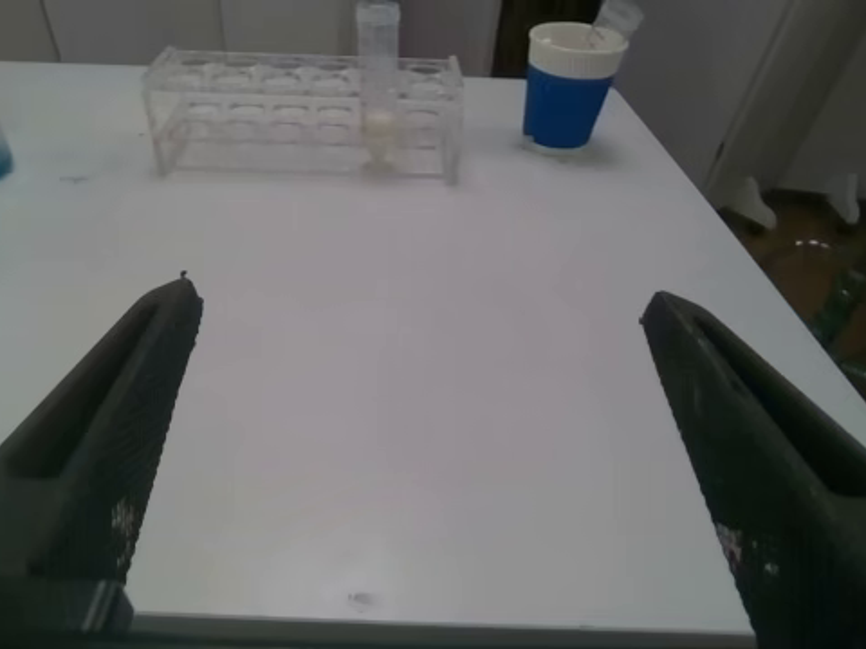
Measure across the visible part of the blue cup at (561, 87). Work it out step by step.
Actual size ≈ 6.3 cm
Opposite edges: (528, 84), (607, 92)
Size in the image = sqrt((607 - 528)^2 + (92 - 84)^2) = 79 px
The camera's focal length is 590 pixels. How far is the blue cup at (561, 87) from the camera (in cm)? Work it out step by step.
Distance = focal length * actual size / size in the image = 590 * 6.3 / 79 = 47.1 cm
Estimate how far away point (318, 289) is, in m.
0.36
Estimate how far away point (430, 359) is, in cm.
31.7
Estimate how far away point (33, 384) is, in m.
0.29
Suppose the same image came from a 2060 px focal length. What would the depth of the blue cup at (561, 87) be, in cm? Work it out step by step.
Distance = focal length * actual size / size in the image = 2060 * 6.3 / 79 = 164.3 cm
